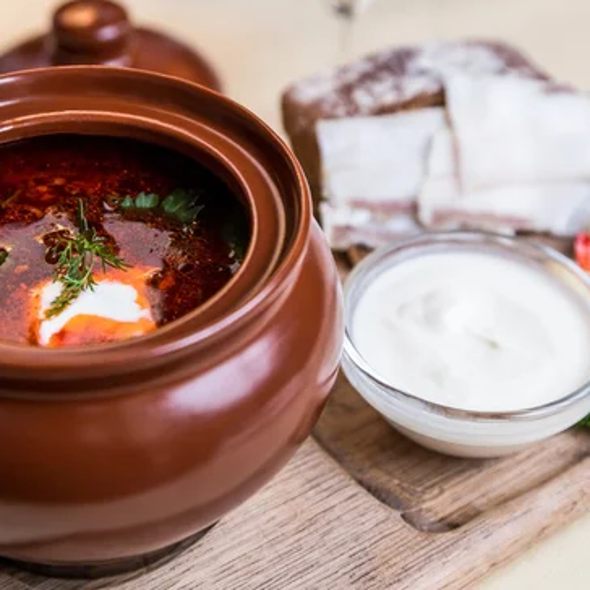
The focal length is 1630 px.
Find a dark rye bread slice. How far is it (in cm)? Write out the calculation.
Pixel: (386, 89)
Endpoints: (282, 122), (513, 47)
Apparent size = √((513 - 282)² + (122 - 47)²) = 243 px
Physical size ≈ 9.3 cm
Distance = focal length × physical size / apparent size = 1630 × 9.3 / 243 = 62.4 cm
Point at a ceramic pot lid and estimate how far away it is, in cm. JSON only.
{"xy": [104, 46], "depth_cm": 61.3}
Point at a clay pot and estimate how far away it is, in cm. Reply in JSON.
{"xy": [70, 402], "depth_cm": 43.2}
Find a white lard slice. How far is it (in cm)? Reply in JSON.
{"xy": [542, 132], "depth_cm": 62.2}
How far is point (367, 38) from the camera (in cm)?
75.2
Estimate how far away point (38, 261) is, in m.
0.465
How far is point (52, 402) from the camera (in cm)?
43.1
